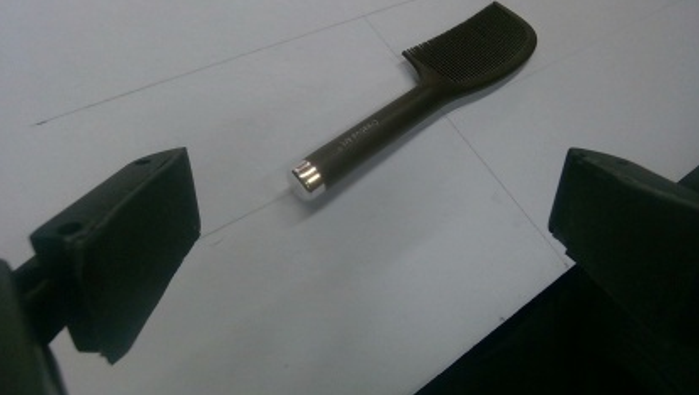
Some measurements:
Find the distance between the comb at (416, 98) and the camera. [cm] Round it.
21 centimetres
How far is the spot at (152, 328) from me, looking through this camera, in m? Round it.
0.15 metres
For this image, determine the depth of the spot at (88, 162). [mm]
178 millimetres
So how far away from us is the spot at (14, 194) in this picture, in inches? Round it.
7 inches
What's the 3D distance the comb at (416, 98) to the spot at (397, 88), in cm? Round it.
2 centimetres
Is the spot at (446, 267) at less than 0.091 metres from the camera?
no
